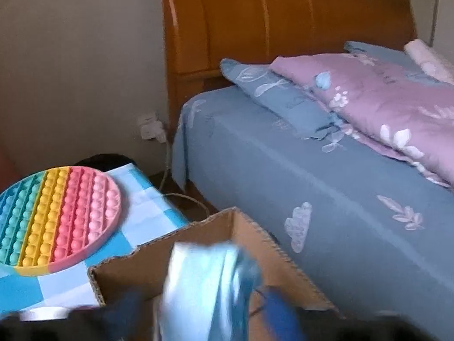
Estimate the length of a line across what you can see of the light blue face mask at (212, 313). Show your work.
Physical size ≈ 3.7 cm
Edges: (160, 304), (247, 320)
Size in pixels = sqrt((247 - 160)^2 + (320 - 304)^2) = 88 px
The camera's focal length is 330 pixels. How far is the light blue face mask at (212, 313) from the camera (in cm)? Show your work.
Depth = focal length * physical size / size in pixels = 330 * 3.7 / 88 = 13.9 cm
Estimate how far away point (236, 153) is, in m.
0.846
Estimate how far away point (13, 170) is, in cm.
95.3
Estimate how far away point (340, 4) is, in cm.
114.9
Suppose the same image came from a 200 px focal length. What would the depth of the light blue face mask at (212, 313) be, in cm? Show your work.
Depth = focal length * physical size / size in pixels = 200 * 3.7 / 88 = 8.4 cm
